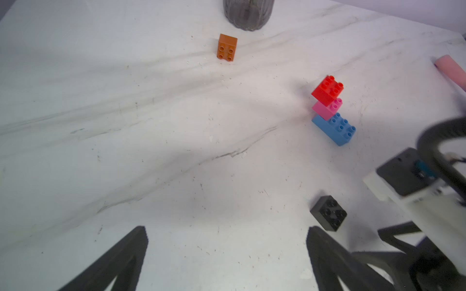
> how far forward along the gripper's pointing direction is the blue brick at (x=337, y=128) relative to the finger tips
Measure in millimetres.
188mm
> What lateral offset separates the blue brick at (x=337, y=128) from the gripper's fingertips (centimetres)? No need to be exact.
right: 18cm
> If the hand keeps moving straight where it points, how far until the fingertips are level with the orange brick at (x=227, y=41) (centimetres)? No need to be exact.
26cm
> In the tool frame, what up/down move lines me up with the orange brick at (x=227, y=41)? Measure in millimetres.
up: 107mm
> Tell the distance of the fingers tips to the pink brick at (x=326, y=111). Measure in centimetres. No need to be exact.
25cm
